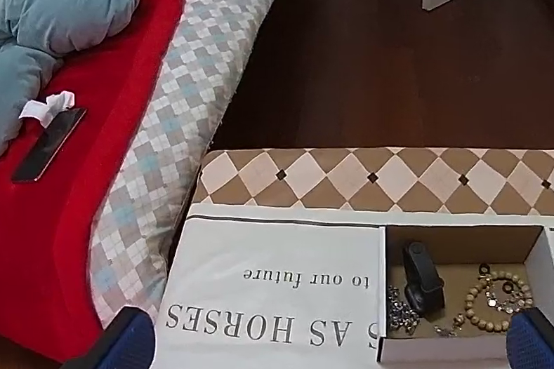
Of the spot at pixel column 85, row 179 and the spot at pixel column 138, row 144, the spot at pixel column 138, row 144 is lower.
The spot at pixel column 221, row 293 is 0 millimetres above the table.
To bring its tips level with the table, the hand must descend 305 millimetres.
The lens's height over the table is 427 millimetres.
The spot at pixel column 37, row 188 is 51 millimetres above the table.
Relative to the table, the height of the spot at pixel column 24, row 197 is 50 millimetres.
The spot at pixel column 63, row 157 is 50 millimetres above the table.
